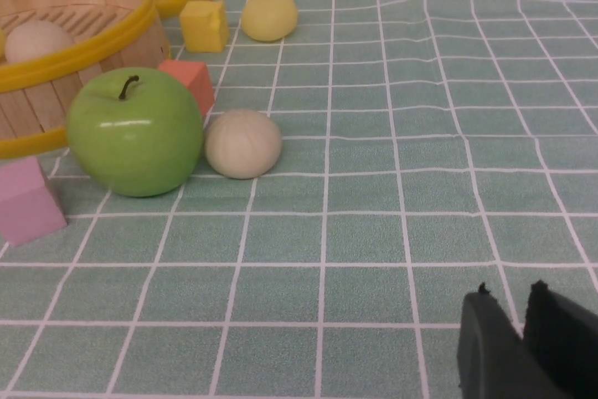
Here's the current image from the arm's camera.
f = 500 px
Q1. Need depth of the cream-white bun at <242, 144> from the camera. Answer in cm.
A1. 33.0 cm

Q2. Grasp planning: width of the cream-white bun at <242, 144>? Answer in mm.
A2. 53 mm

